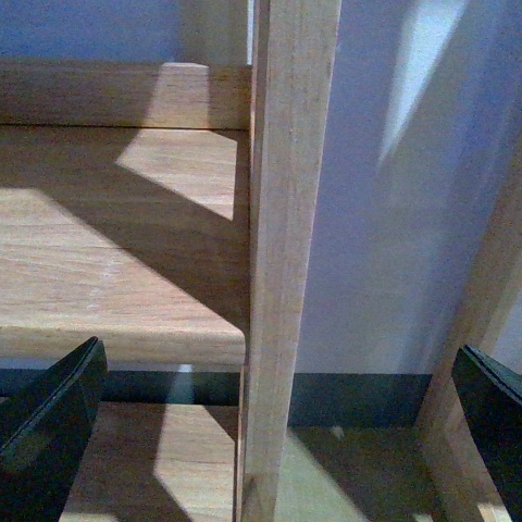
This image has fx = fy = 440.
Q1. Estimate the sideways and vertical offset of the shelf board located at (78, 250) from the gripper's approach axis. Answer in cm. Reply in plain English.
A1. Shift 9.3 cm to the left and 3.6 cm down.

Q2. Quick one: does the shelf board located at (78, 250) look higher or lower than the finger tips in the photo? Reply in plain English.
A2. The shelf board located at (78, 250) is higher in the photo.

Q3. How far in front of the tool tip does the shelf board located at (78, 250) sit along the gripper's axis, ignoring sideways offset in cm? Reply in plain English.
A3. About 12.3 cm.

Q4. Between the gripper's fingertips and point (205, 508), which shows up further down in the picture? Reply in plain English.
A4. In the picture, point (205, 508) appears further down.

